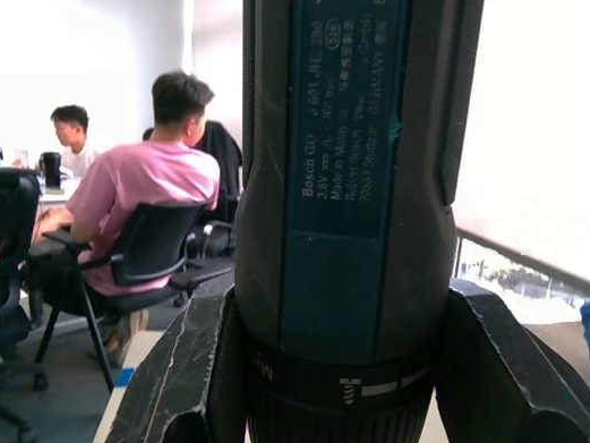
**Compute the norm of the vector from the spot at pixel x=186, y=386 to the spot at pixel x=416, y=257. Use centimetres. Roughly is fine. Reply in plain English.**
Around 4 cm.

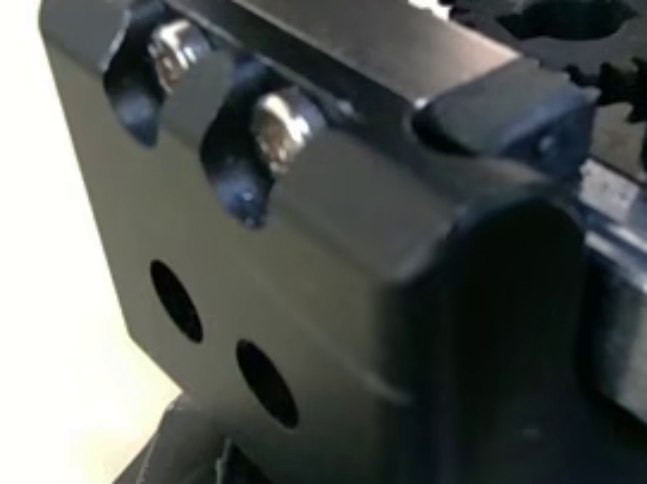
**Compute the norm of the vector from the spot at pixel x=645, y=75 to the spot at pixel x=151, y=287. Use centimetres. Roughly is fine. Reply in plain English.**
Around 4 cm.

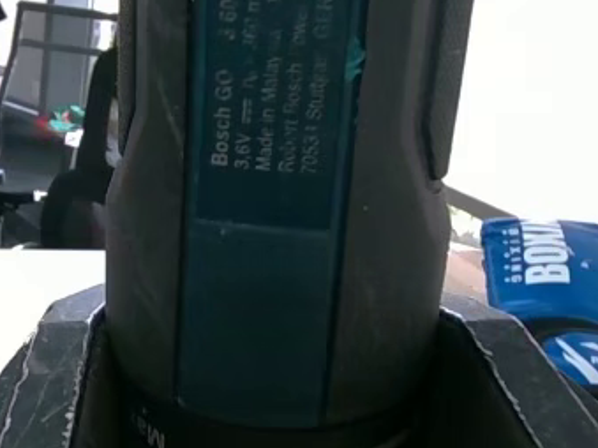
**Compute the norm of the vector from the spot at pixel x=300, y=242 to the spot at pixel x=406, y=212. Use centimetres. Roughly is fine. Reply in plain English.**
Around 1 cm.

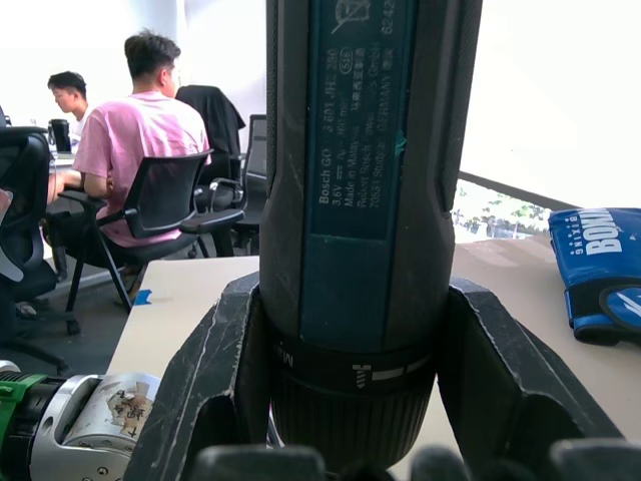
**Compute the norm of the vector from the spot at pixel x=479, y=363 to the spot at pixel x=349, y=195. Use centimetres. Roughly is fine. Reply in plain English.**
Around 3 cm.

